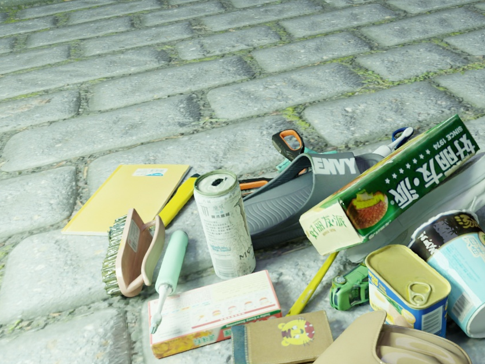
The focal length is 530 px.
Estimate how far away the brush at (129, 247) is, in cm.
73.8
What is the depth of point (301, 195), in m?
0.731
